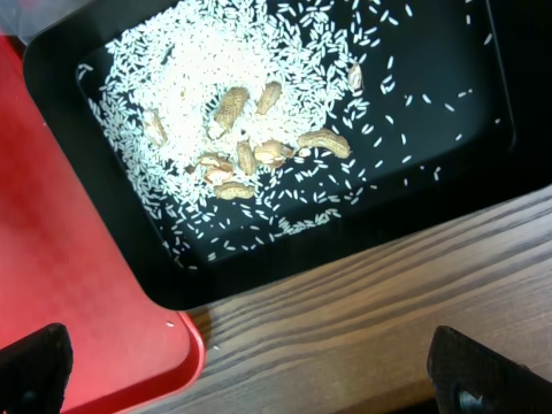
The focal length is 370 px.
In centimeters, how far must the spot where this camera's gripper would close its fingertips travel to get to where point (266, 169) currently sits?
16.6

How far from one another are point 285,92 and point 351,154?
0.059 metres

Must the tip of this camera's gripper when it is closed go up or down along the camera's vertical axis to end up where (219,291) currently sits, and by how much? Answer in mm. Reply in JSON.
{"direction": "down", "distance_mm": 23}

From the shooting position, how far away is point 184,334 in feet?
0.978

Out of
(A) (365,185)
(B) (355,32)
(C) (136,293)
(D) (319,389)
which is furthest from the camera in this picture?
(D) (319,389)

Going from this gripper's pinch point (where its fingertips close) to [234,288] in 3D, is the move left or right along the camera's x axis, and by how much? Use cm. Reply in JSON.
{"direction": "left", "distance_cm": 2.2}

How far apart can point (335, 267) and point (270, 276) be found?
5.5 centimetres

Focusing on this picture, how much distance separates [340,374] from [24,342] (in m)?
0.280

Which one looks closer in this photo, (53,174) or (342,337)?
(53,174)

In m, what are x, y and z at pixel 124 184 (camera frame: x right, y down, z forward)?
(-0.105, -0.016, 0.252)

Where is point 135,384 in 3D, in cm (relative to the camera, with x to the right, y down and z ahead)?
(-12.3, 15.5, 31.7)

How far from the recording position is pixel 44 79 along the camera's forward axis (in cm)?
20.6

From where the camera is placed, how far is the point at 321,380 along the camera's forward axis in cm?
31.3

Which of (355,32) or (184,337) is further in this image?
(184,337)

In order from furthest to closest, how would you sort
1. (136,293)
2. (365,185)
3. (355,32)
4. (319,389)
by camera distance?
(319,389) > (136,293) > (365,185) > (355,32)

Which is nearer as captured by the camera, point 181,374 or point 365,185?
point 365,185

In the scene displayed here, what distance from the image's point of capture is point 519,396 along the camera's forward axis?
67mm

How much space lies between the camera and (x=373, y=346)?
0.301 meters

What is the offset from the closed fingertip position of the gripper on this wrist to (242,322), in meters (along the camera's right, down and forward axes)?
(-0.020, 0.057, 0.201)

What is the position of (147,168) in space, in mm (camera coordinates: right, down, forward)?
(-88, -27, 251)

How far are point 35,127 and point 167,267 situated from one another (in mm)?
134

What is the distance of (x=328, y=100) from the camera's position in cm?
23.6

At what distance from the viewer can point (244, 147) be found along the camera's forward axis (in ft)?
0.801

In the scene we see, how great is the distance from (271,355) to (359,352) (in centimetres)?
7.0

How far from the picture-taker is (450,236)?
0.884ft

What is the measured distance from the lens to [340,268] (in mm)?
279

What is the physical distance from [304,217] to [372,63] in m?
0.107
